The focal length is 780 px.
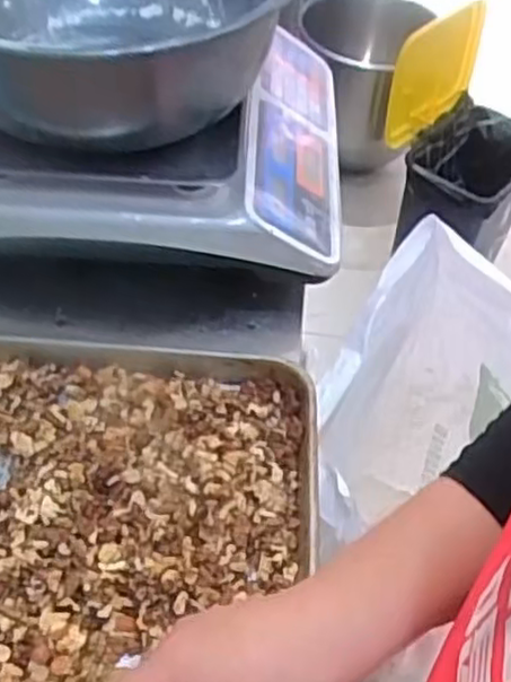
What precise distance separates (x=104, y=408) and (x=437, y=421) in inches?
22.58

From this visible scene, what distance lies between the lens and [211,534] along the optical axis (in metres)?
0.524

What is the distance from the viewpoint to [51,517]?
0.515m

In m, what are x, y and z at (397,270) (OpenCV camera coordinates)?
(0.147, -0.071, 0.805)

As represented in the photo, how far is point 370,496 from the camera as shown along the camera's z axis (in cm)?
114.8

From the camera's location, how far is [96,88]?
0.576 metres

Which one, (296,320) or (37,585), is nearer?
(37,585)

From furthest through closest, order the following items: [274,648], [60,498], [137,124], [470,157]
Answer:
1. [470,157]
2. [137,124]
3. [60,498]
4. [274,648]

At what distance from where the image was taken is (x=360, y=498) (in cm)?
114.7

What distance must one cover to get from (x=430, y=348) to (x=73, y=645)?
0.595m

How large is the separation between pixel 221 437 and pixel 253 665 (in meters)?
0.254

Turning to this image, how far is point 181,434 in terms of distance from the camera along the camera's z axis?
0.554m

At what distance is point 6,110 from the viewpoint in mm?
586

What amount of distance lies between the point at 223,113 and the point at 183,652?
17.11 inches

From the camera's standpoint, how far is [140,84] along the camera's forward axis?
578mm

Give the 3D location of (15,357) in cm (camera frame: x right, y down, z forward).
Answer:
(-18.5, 1.4, 60.7)

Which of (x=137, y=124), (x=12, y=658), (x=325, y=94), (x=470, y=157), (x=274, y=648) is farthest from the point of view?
(x=470, y=157)

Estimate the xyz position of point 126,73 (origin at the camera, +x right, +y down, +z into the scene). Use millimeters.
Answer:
(-89, -185, 569)

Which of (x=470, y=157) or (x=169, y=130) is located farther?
(x=470, y=157)

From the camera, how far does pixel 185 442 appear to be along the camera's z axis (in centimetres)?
54.9

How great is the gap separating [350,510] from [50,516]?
0.254 metres

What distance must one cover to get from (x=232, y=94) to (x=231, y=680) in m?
0.451

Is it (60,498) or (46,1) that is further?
(46,1)
